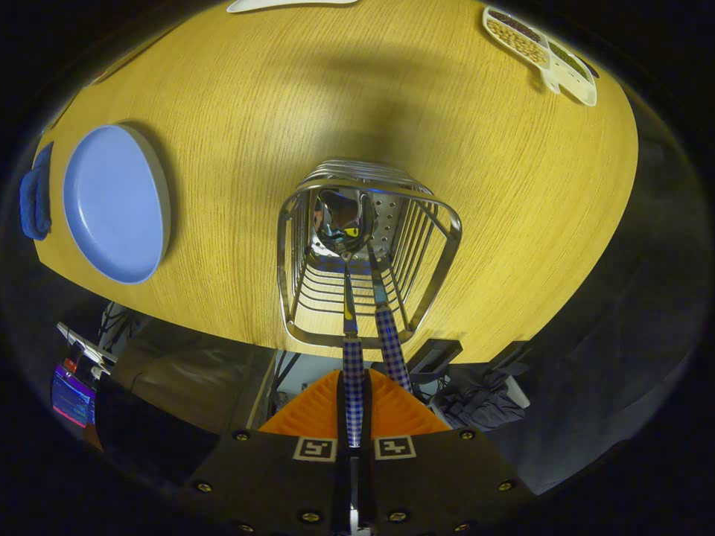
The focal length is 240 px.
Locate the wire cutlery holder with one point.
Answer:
(444,246)

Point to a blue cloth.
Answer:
[34, 201]

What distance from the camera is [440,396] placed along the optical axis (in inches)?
33.66

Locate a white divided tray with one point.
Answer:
[540,52]

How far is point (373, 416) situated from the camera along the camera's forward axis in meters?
0.082

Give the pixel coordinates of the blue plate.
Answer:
(112, 201)

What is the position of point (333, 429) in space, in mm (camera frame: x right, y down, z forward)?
(-9, 70, 73)

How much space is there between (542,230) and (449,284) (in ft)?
0.424

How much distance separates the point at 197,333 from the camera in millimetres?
393

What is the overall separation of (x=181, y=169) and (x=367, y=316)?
0.260 m

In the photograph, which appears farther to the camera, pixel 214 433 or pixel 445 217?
pixel 214 433

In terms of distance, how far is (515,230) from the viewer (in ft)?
0.679

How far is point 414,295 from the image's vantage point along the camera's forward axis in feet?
0.830

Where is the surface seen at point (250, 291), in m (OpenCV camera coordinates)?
(-0.113, 0.028, 0.240)

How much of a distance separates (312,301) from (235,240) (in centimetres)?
10.8

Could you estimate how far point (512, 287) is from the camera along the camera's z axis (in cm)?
25.4

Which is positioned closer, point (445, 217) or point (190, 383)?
point (445, 217)

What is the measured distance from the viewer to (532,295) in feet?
0.872

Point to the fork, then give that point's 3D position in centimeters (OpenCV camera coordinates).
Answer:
(391, 348), at (1.9, 5.2, 12.9)

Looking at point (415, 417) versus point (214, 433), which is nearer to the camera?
point (415, 417)

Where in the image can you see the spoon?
(343,219)

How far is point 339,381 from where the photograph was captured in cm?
11.5

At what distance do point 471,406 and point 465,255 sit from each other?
33.89 inches
